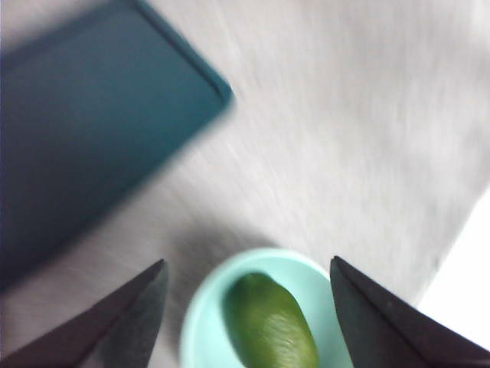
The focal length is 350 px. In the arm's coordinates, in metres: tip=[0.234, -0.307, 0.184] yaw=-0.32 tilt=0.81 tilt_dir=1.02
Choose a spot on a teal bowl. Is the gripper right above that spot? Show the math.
Teal bowl: pixel (200, 323)
Spot straight below the gripper: (206, 307)
Error right in the picture ≈ -0.003 m
Error up in the picture ≈ -0.010 m
Picture right, in the arm's axes = (cos(yaw), sin(yaw)) = (cos(-0.32), sin(-0.32)) = (0.949, -0.315)
Picture up, in the arm's axes = (-sin(yaw), cos(yaw)) = (0.315, 0.949)
Move = error right * picture right + error up * picture up = -0.003 * (0.949, -0.315) + (-0.010) * (0.315, 0.949) = (-0.006, -0.009) m
Goal = tip + move = (0.234, -0.307) + (-0.006, -0.009) = (0.228, -0.316) m
Length of the move = sqrt((-0.006)^2 + (-0.009)^2) = 0.011 m
Lined up (within 0.02 m)? 0.011 < 0.02, so yes
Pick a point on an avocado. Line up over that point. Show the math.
Avocado: pixel (270, 326)
Spot straight below the gripper: (206, 307)
Error right in the picture ≈ 0.039 m
Error up in the picture ≈ -0.015 m
Picture right, in the arm's axes = (cos(yaw), sin(yaw)) = (cos(-0.32), sin(-0.32)) = (0.949, -0.315)
Picture up, in the arm's axes = (-sin(yaw), cos(yaw)) = (0.315, 0.949)
Move = error right * picture right + error up * picture up = 0.039 * (0.949, -0.315) + (-0.015) * (0.315, 0.949) = (0.032, -0.027) m
Goal = tip + move = (0.234, -0.307) + (0.032, -0.027) = (0.266, -0.334) m
Length of the move = sqrt(0.032^2 + (-0.027)^2) = 0.042 m
Already lined up (within 0.02 m)? 0.042 >= 0.02, so no
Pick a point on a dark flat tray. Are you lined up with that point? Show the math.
Dark flat tray: pixel (84, 130)
Spot straight below the gripper: (206, 307)
Error right in the picture ≈ -0.106 m
Error up in the picture ≈ 0.135 m
Picture right, in the arm's axes = (cos(yaw), sin(yaw)) = (cos(-0.32), sin(-0.32)) = (0.949, -0.315)
Picture up, in the arm's axes = (-sin(yaw), cos(yaw)) = (0.315, 0.949)
Move = error right * picture right + error up * picture up = -0.106 * (0.949, -0.315) + 0.135 * (0.315, 0.949) = (-0.058, 0.162) m
Goal = tip + move = (0.234, -0.307) + (-0.058, 0.162) = (0.176, -0.145) m
Length of the move = sqrt((-0.058)^2 + 0.162^2) = 0.172 m
Lined up (within 0.02 m)? 0.172 >= 0.02, so no
